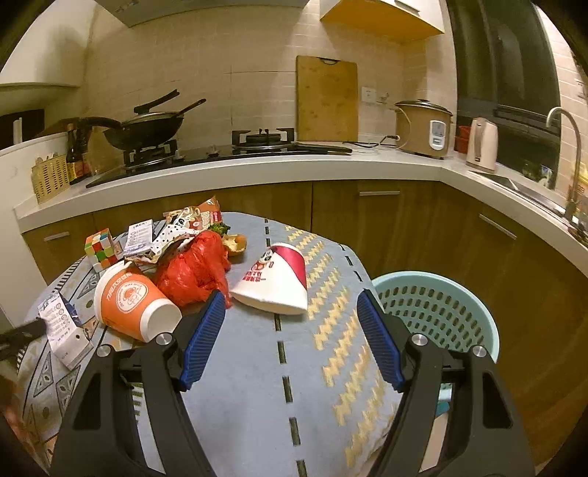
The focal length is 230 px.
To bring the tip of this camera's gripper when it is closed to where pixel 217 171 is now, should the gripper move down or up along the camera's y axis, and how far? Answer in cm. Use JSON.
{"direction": "up", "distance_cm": 18.3}

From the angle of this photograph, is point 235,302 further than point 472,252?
No

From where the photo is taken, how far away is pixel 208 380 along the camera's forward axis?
6.64 inches

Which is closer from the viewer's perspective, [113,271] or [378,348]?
[378,348]

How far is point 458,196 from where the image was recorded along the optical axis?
563 mm

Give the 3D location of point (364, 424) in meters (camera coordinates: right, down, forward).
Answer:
(0.057, 0.150, 0.130)

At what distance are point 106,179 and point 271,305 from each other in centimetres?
60.1

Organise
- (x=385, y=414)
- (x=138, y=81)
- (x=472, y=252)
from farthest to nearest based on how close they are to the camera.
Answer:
(x=138, y=81) → (x=472, y=252) → (x=385, y=414)

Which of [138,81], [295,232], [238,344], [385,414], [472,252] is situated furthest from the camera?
[138,81]

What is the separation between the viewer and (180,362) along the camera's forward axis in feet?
0.202

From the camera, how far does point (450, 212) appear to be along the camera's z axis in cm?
60.6

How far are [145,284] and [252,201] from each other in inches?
13.99

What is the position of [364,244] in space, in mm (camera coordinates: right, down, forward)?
(223, 17, 682)

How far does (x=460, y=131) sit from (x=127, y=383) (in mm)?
1470

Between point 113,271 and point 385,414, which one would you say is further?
point 113,271

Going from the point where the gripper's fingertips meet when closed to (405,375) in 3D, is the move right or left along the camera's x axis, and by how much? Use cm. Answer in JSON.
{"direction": "right", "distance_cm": 3.6}

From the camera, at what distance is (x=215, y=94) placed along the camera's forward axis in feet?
2.731

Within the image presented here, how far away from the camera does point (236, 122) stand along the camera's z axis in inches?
36.31

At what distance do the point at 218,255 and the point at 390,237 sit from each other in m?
0.596

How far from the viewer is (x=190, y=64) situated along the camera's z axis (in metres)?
0.727

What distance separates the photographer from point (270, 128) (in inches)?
38.32

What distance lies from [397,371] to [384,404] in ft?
0.452

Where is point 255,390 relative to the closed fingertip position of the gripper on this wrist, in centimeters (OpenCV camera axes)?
(-3.3, 9.5, 3.4)

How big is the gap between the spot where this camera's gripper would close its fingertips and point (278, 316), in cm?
12.2

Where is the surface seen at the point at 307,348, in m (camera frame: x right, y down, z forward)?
(0.014, 0.106, 0.202)

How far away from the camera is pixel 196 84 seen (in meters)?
0.784

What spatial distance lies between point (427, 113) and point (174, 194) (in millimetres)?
931
